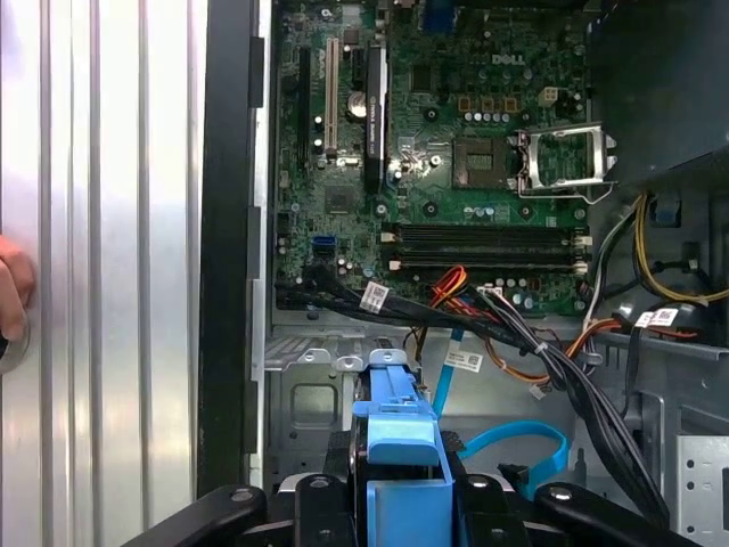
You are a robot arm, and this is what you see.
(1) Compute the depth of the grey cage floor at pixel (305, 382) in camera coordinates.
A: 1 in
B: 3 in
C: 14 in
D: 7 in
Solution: C
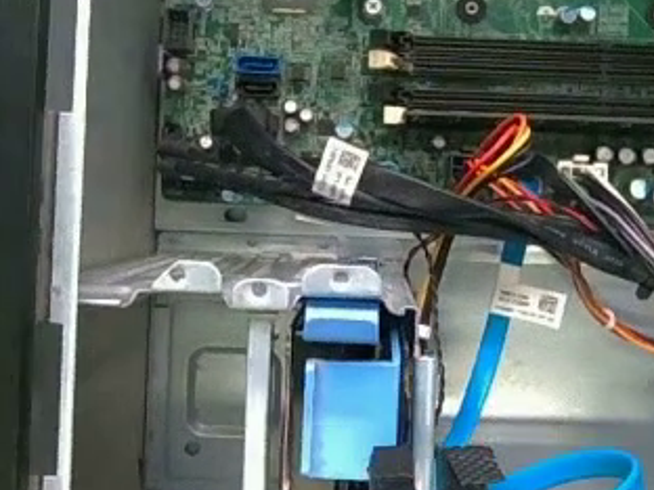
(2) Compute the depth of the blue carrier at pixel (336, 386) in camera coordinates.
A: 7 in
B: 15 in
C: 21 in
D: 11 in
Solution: A
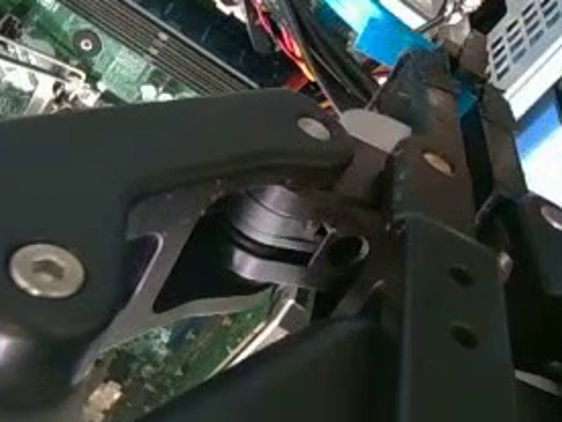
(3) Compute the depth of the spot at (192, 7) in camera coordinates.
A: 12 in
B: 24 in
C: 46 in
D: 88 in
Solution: A
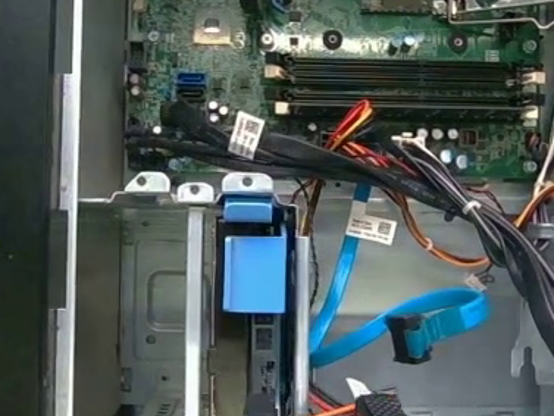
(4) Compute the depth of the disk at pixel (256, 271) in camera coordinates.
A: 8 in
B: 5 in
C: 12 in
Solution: A
